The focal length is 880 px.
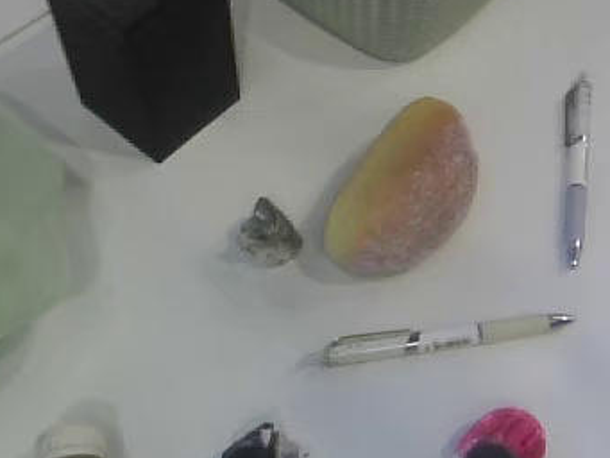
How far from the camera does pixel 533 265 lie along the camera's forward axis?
0.501 meters

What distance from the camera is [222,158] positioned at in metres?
0.548

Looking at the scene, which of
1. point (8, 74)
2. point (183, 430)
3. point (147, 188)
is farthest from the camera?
point (8, 74)

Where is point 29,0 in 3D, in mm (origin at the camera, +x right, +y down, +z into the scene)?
(-186, -154, 623)

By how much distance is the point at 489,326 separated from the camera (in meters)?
0.470

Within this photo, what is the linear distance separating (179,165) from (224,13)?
0.096m

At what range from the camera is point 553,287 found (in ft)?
1.617

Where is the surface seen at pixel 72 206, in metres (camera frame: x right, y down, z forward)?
(-0.137, -0.013, 0.531)

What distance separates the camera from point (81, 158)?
55.0 centimetres

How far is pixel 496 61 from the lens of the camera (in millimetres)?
586

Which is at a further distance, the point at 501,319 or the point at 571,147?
the point at 571,147

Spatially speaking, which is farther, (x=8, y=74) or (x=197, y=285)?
(x=8, y=74)

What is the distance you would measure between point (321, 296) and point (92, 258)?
0.133 metres

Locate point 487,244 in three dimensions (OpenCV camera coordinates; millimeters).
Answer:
(107, 9, 509)

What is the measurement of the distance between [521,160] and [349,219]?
0.139 m

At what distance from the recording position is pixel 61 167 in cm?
48.5

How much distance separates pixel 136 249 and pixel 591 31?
337mm

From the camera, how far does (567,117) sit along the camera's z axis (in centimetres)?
55.4

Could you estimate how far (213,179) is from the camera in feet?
1.769

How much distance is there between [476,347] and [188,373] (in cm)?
15.6

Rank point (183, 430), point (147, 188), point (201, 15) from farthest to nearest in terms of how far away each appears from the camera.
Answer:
point (147, 188) > point (201, 15) > point (183, 430)

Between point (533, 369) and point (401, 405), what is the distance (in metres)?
0.075

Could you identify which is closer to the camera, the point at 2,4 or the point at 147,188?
the point at 147,188
